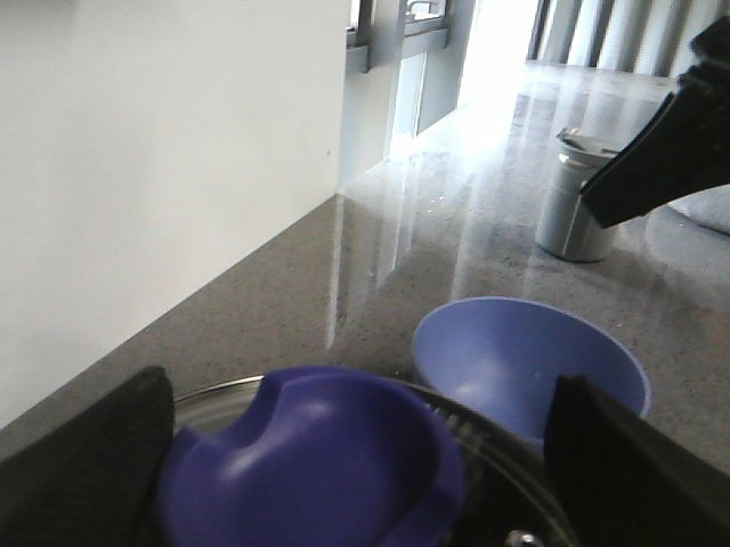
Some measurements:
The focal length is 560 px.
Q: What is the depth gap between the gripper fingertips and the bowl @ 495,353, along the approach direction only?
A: 27.5 centimetres
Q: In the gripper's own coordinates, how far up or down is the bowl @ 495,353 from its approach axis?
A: down: 15.1 centimetres
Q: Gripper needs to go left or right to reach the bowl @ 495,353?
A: right
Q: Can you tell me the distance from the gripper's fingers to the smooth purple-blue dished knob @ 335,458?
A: 1.6 centimetres
